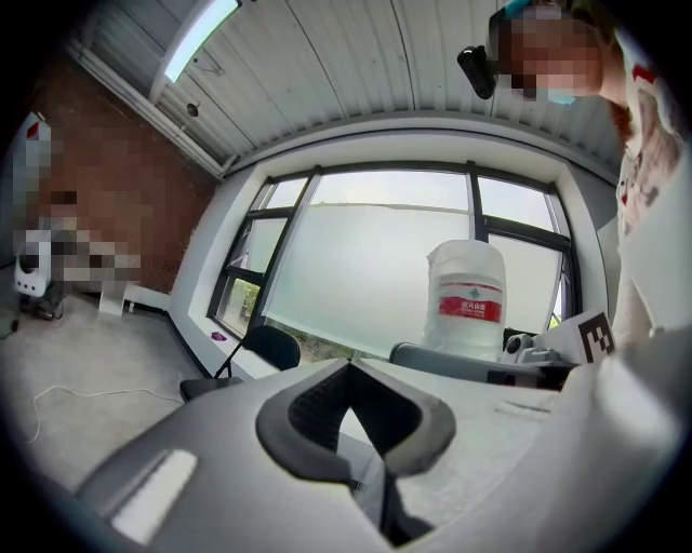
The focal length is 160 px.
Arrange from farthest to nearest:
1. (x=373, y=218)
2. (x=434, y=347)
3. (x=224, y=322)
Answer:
1. (x=224, y=322)
2. (x=373, y=218)
3. (x=434, y=347)

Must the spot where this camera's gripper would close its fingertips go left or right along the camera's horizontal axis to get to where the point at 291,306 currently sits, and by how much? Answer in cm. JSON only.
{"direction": "left", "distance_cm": 49.3}

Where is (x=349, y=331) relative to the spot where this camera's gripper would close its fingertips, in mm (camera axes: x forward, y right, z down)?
(1040, 17, 329)

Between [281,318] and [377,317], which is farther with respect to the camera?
[281,318]

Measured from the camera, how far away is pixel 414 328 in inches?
39.58

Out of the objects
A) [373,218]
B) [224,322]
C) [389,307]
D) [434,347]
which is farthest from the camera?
[224,322]

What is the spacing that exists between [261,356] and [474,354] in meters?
1.508

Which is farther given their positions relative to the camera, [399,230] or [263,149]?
[263,149]

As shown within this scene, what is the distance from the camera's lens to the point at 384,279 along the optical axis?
1.168 metres

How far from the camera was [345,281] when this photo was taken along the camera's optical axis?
50.04 inches

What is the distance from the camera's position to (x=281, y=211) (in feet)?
5.621

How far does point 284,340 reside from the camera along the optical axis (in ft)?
2.760

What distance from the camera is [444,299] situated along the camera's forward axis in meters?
0.443

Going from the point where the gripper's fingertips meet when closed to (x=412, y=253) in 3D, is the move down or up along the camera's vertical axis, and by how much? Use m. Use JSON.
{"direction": "up", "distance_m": 0.240}

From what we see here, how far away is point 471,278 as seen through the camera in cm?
40.4

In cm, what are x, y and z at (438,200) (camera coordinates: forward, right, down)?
(119.6, 77.8, -66.3)

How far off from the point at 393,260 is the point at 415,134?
113.1cm

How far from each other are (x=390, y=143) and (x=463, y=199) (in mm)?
821

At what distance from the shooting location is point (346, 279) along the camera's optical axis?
50.07 inches

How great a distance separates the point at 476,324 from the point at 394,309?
72.3 cm

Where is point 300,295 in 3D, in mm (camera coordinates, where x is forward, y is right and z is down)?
(1386, -403, 148)

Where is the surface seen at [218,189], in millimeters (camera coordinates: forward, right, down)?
(2213, -2224, -1560)

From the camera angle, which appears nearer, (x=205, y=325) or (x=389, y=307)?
(x=389, y=307)

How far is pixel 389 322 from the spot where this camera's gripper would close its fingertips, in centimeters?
103.6

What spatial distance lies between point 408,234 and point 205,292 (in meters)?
2.283

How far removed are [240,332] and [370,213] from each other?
5.968ft

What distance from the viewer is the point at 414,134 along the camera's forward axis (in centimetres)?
106.3
